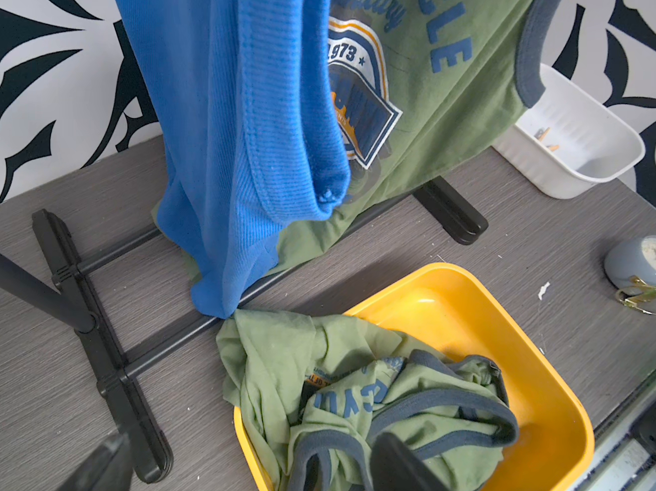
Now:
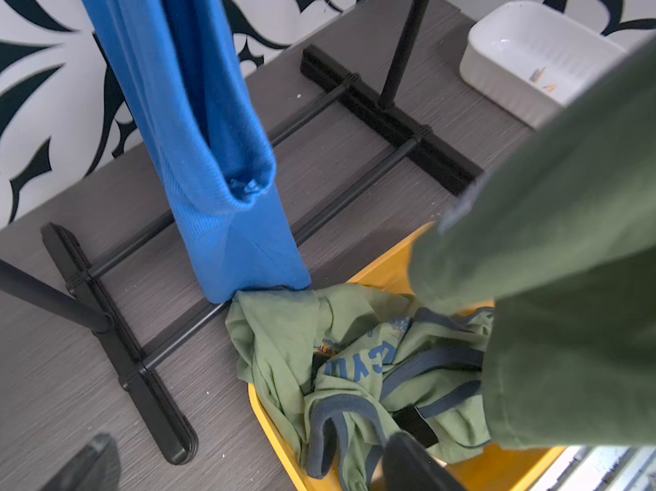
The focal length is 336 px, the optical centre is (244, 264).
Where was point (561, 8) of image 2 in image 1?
[569, 75]
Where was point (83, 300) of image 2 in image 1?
[68, 295]
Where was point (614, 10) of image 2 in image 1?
[618, 84]
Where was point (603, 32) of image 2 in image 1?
[605, 103]
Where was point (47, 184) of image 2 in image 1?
[44, 169]
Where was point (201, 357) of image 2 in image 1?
[186, 371]
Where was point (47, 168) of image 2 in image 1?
[46, 152]
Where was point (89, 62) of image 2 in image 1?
[106, 51]
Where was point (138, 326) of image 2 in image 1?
[122, 330]
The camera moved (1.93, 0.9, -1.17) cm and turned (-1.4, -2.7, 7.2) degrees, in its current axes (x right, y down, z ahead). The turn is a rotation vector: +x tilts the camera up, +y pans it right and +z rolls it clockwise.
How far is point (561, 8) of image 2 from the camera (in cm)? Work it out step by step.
Match in image 1: (569, 75)
Lens distortion: small, but non-square pixels can throw off triangulation
Depth ~ 60.5 cm
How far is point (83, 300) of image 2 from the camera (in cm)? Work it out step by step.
Match in image 1: (68, 295)
Lens distortion: small
Without the rotation = (68, 295) rotated by (1.4, 2.7, -7.2) degrees = (93, 306)
Shift in x = 93 - 83 = 10 px
Pixels from centre = 93 - 244 = -151 px
Depth = (focal length * move right - pixels from centre * move ahead) / shift = (336 * 1.93 - (-151) * (-1.17)) / 10 = (648.48 - 176.67) / 10 = 471.81 / 10 = 47.2 cm
